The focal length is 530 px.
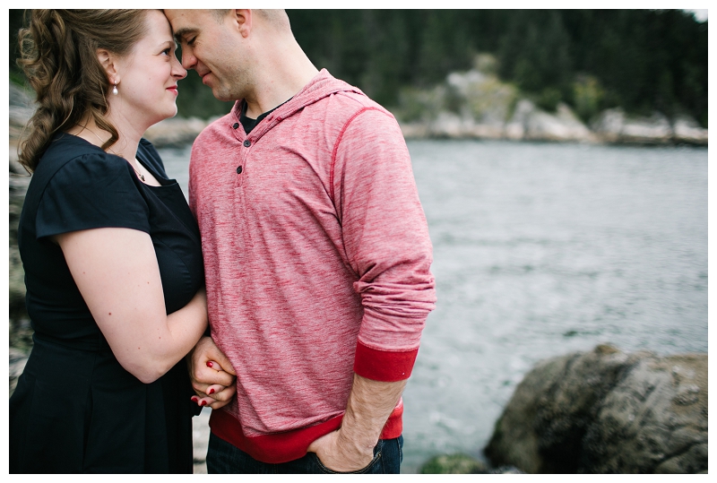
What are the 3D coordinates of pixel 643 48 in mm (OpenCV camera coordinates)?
(18183, -12313, 33719)

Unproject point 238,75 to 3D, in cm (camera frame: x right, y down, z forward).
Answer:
(-34, -47, 151)

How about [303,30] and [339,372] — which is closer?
[339,372]

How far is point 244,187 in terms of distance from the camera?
4.57ft

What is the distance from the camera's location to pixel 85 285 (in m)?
1.28

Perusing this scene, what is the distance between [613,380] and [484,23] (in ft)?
183

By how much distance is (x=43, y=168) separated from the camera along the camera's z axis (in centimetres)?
130

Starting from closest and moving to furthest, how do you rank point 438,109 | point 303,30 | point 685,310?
point 685,310
point 303,30
point 438,109

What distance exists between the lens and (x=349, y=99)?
1384 millimetres

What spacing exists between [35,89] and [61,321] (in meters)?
0.63

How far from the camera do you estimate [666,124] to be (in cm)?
3180

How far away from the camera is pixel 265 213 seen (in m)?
1.36

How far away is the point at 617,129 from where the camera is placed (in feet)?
125

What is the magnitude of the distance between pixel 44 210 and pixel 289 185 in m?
0.59

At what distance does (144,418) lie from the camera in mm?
1528

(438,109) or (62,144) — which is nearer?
(62,144)

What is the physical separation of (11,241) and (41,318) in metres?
2.51

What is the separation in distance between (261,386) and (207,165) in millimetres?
648

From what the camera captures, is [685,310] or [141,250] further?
[685,310]

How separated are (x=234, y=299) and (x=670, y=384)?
2.44 m

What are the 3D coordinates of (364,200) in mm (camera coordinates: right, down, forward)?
(14, -100, 1286)

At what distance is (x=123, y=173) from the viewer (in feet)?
4.30

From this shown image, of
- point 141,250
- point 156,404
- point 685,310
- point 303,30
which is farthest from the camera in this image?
point 303,30
